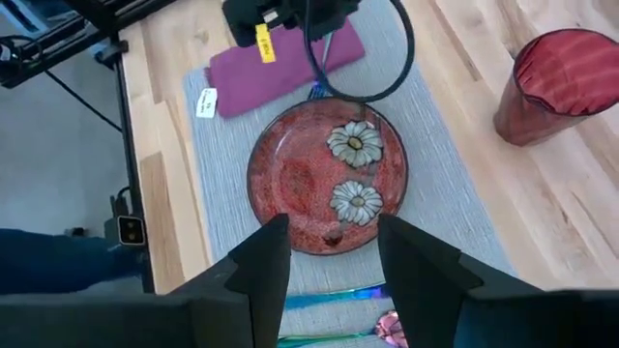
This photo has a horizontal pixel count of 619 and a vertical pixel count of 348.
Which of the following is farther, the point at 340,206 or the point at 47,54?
the point at 47,54

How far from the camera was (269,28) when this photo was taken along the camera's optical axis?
0.325 meters

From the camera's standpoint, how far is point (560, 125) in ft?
0.970

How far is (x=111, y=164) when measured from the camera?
150.0 centimetres

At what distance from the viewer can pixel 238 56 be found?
524mm

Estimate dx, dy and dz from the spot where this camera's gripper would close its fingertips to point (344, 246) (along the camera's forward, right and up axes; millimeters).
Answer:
(281, 37, -71)

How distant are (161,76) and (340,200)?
397 millimetres

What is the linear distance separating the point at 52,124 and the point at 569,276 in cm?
215.6

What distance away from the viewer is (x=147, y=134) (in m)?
0.533

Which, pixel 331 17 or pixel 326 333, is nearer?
pixel 331 17

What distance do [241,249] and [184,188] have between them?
446 millimetres

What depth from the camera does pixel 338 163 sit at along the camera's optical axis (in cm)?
42.8

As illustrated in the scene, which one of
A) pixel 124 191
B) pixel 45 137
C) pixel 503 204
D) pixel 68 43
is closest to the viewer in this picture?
pixel 503 204

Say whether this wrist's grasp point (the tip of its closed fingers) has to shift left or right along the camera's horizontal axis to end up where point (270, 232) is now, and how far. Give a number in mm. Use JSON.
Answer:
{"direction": "left", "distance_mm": 20}

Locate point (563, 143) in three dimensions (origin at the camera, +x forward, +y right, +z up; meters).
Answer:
(0.370, 0.306, 0.038)

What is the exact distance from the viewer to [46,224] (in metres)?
1.502

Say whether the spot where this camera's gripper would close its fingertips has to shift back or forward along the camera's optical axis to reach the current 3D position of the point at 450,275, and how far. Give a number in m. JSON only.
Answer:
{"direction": "back", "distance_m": 0.044}

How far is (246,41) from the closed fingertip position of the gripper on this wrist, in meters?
0.293

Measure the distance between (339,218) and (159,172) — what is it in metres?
0.305

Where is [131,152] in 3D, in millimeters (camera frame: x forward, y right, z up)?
(533, -298, 39)

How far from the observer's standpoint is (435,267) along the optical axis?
68 mm

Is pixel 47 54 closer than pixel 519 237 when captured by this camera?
No

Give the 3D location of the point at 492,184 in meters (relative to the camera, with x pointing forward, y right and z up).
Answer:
(0.379, 0.226, -0.011)

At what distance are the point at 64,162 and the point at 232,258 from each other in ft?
6.360

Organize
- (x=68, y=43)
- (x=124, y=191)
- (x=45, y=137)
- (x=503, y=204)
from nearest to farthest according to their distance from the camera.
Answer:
(x=503, y=204)
(x=124, y=191)
(x=68, y=43)
(x=45, y=137)

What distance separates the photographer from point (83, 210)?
4.812 feet

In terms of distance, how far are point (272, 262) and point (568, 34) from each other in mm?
376
